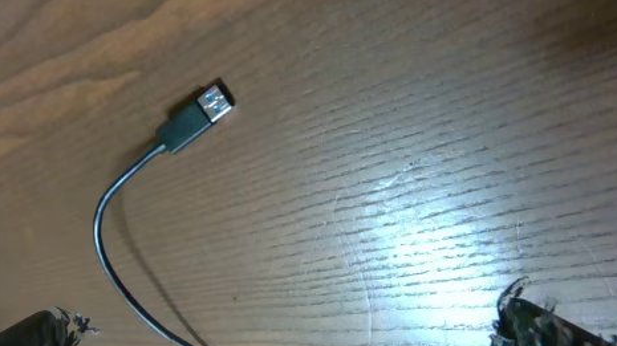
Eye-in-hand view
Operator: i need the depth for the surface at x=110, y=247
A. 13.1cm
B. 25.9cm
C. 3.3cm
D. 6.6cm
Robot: B
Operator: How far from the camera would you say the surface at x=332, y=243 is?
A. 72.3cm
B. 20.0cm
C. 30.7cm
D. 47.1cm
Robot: B
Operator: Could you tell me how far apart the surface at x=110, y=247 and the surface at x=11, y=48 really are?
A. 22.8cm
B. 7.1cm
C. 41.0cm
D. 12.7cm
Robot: D
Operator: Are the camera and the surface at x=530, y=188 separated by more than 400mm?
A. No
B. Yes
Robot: A
